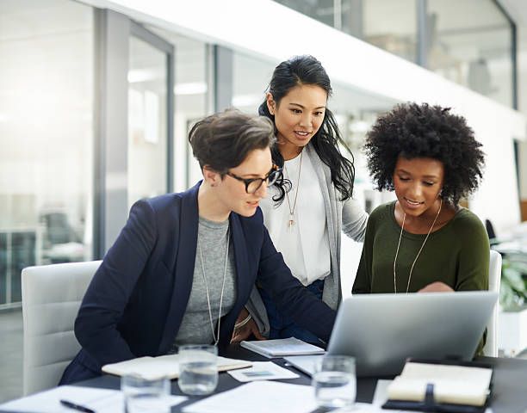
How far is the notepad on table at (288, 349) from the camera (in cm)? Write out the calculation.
Opposite edges: (240, 343), (324, 352)
Actual span: about 22.2 cm
Span in pixels = sqrt((324 - 240)^2 + (352 - 343)^2) = 84 px
Focal length: about 700 px
Distance from the camera = focal length * actual span / span in pixels = 700 * 22.2 / 84 = 185.0 cm
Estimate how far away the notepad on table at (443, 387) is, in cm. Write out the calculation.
Opposite edges: (388, 386), (489, 392)
Actual span: about 19.7 cm
Span in pixels = sqrt((489 - 388)^2 + (392 - 386)^2) = 101 px
Distance from the camera = focal length * actual span / span in pixels = 700 * 19.7 / 101 = 136.5 cm
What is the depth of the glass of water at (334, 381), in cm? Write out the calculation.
Opposite edges: (334, 355), (334, 408)
Actual span: about 9.9 cm
Span in pixels = 408 - 355 = 53 px
Distance from the camera = focal length * actual span / span in pixels = 700 * 9.9 / 53 = 130.8 cm
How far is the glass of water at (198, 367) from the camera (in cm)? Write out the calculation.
Opposite edges: (198, 344), (198, 396)
Actual span: about 10.3 cm
Span in pixels = 396 - 344 = 52 px
Distance from the camera = focal length * actual span / span in pixels = 700 * 10.3 / 52 = 138.7 cm
